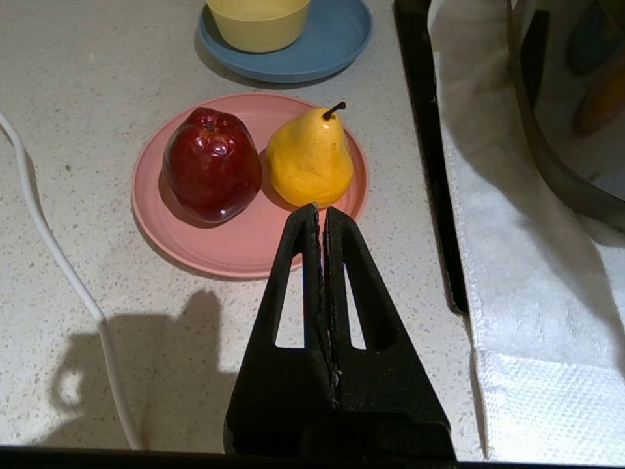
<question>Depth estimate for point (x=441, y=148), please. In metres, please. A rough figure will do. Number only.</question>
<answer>0.41</answer>
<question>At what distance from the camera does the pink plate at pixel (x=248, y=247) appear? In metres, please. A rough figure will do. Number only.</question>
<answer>0.32</answer>
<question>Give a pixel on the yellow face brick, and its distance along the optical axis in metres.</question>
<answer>No yellow face brick in view</answer>
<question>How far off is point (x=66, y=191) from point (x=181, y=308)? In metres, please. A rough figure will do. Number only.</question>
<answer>0.15</answer>
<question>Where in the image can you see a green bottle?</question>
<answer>No green bottle visible</answer>
